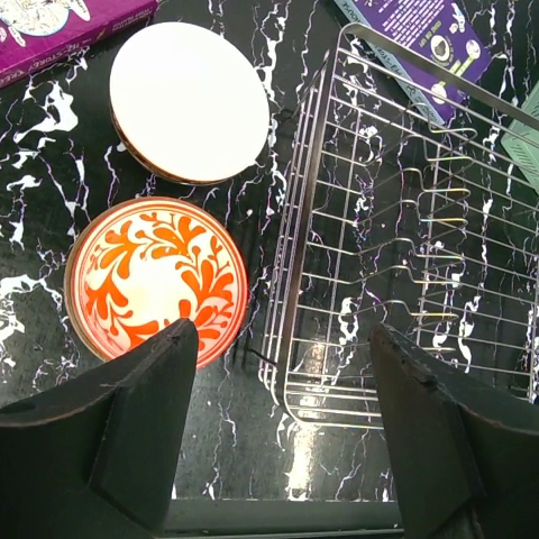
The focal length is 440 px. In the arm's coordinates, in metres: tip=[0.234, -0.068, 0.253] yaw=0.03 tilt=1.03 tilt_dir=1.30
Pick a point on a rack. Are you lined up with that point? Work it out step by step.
Rack: at (416, 229)
Going straight down, the gripper lands at: (158, 317)
Offset right in the image ≈ 0.281 m
Offset up in the image ≈ 0.102 m
Image right, in the arm's axes = (cos(yaw), sin(yaw)) = (cos(0.03), sin(0.03)) = (1.000, 0.030)
Image up, in the arm's axes = (-sin(yaw), cos(yaw)) = (-0.030, 1.000)
Move = offset right × image right + offset up × image up = 0.281 × (1.000, 0.030) + 0.102 × (-0.030, 1.000) = (0.278, 0.110) m
New position = tip + move = (0.234, -0.068) + (0.278, 0.110) = (0.512, 0.042) m
Distance to move = √(0.278² + 0.110²) = 0.299 m
Lined up (within 0.02 m)? 0.299 ≥ 0.02, so no
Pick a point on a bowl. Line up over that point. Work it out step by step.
Bowl: at (153, 263)
Going straight down, the gripper lands at: (158, 317)
Offset right in the image ≈ -0.014 m
Offset up in the image ≈ 0.041 m
Image right, in the arm's axes = (cos(yaw), sin(yaw)) = (cos(0.03), sin(0.03)) = (1.000, 0.030)
Image up, in the arm's axes = (-sin(yaw), cos(yaw)) = (-0.030, 1.000)
Move = offset right × image right + offset up × image up = -0.014 × (1.000, 0.030) + 0.041 × (-0.030, 1.000) = (-0.015, 0.041) m
New position = tip + move = (0.234, -0.068) + (-0.015, 0.041) = (0.219, -0.027) m
Distance to move = √((-0.015)² + 0.041²) = 0.044 m
Lined up before moving (within 0.02 m)? 0.044 ≥ 0.02, so no
